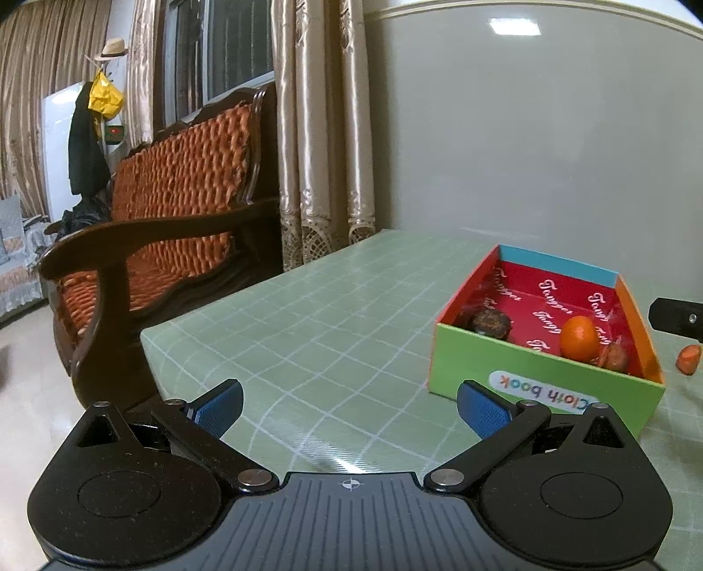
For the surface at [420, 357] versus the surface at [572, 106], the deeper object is the surface at [572, 106].
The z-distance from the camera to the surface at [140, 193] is 125.1 centimeters.
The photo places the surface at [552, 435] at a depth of 7.9 centimeters.
